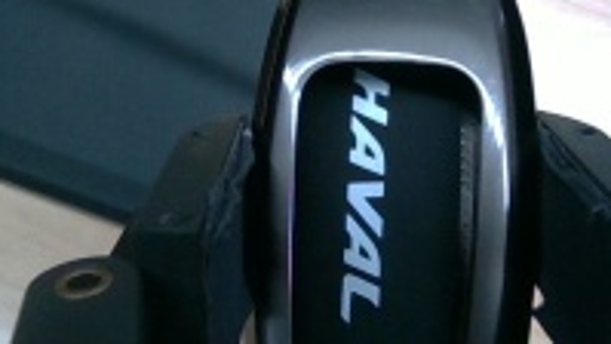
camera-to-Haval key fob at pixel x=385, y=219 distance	8.3 centimeters
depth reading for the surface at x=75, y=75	33.7 centimeters
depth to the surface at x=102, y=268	7.0 centimeters
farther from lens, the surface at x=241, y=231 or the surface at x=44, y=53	The surface at x=44, y=53
